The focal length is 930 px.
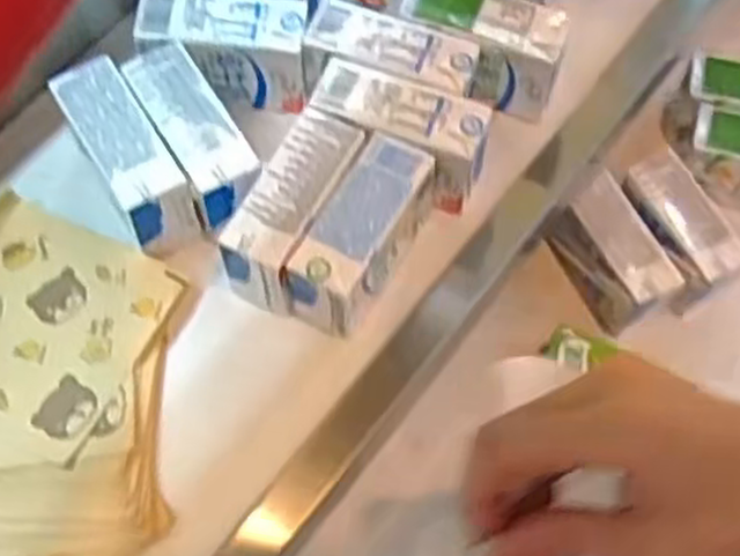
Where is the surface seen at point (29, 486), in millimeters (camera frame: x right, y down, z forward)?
(-194, 119, 522)

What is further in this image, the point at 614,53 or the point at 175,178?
the point at 614,53

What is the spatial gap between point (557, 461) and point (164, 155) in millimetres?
348

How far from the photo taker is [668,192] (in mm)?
696

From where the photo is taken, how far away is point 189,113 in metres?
0.578

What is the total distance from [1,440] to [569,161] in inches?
16.90

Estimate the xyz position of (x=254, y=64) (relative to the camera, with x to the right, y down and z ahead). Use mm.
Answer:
(-75, -138, 622)

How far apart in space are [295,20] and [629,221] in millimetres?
276

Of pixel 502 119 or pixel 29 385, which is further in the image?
pixel 502 119

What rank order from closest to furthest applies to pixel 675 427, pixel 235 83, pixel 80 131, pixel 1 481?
pixel 675 427 < pixel 1 481 < pixel 80 131 < pixel 235 83

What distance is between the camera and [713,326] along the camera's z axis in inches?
31.75

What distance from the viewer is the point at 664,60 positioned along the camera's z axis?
2.353 ft

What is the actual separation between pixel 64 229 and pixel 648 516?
42.7cm

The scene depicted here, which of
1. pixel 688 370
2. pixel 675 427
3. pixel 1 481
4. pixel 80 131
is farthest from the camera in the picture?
pixel 688 370

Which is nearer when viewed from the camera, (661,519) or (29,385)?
(661,519)

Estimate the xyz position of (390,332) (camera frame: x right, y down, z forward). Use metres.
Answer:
(0.013, 0.036, 0.603)

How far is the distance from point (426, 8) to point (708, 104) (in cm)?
25.7

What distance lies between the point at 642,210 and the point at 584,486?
42.8 cm

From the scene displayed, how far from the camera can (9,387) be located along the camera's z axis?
54.9 cm

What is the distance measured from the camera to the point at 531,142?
66.1 cm

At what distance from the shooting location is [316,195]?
1.820ft

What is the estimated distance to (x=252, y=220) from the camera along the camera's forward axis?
54.7cm

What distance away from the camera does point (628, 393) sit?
0.307 m
